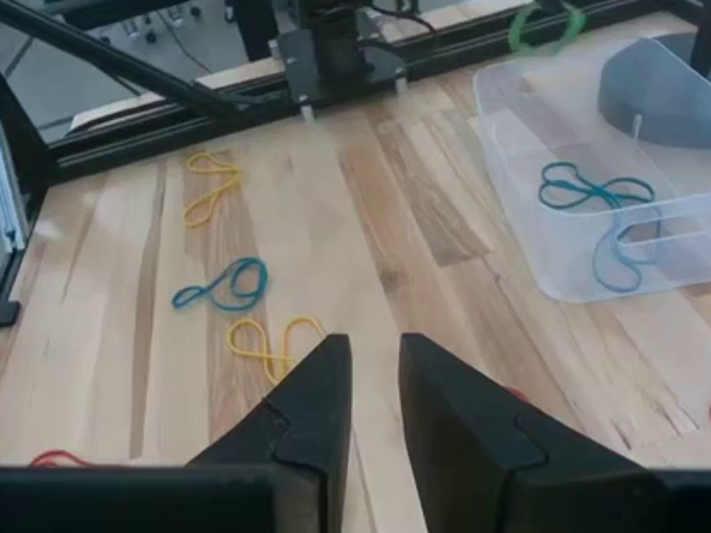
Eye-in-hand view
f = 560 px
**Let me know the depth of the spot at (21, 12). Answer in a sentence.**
The camera is separated from the spot at (21, 12) by 49.2 centimeters.

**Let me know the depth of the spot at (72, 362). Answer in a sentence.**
The camera is separated from the spot at (72, 362) by 40.8 centimeters.

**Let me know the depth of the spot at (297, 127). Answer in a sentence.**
The camera is separated from the spot at (297, 127) by 59.8 centimeters.

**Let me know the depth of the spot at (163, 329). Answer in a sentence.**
The camera is separated from the spot at (163, 329) by 41.6 centimeters.

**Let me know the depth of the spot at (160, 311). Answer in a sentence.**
The camera is separated from the spot at (160, 311) by 43.3 centimeters.

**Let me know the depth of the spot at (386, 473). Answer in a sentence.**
The camera is separated from the spot at (386, 473) by 30.9 centimeters.

